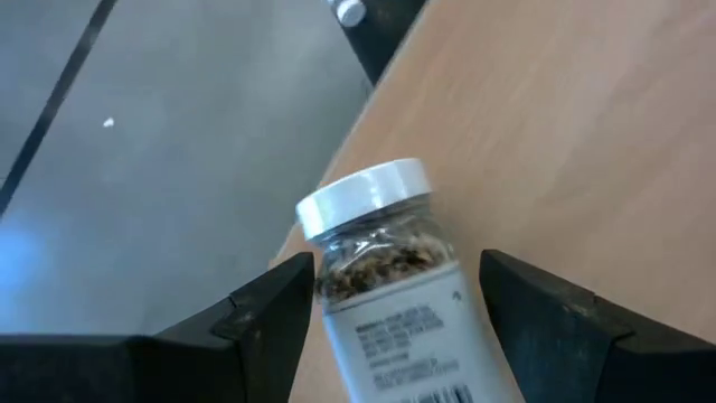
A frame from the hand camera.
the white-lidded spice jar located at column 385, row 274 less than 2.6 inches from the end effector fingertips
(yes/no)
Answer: yes
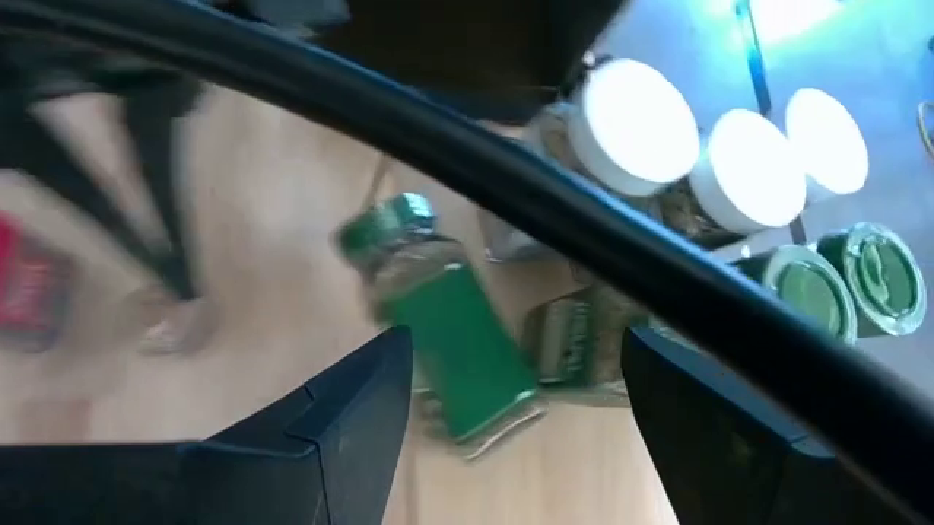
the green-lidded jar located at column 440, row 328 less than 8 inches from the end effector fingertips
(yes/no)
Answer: yes
